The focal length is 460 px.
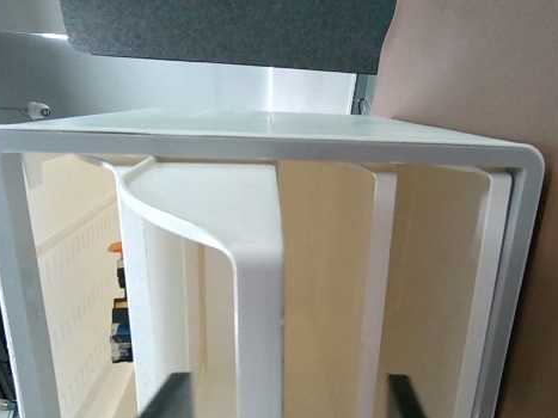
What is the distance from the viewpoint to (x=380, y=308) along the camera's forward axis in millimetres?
269

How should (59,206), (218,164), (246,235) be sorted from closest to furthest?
(246,235) → (218,164) → (59,206)

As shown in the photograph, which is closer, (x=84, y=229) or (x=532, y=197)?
(x=532, y=197)

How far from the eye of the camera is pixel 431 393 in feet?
1.101

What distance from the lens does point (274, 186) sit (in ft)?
0.673

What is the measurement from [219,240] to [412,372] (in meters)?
0.308

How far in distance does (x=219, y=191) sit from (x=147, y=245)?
7.9cm

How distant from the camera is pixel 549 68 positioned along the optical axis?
0.253m

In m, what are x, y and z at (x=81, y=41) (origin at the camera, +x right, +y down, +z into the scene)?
(-1.094, -0.933, 2.720)

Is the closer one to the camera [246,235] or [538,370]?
[246,235]

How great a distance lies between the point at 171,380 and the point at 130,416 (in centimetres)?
29.8

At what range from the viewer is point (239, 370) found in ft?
0.466

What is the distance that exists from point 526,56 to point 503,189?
0.299 feet

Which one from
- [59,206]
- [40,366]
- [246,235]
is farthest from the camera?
[59,206]

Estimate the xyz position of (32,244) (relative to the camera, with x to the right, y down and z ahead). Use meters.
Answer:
(-0.134, 0.020, 0.262)

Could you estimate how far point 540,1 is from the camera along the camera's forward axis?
26.6cm

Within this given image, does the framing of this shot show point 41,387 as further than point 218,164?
Yes

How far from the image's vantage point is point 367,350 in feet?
0.905

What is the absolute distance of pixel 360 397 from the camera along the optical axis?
0.285 m

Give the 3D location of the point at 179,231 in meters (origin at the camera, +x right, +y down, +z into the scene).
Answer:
(-0.031, 0.007, 0.149)

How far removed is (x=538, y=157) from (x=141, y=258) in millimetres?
219

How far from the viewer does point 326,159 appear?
0.784ft

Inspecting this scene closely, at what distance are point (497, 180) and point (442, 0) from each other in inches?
9.66
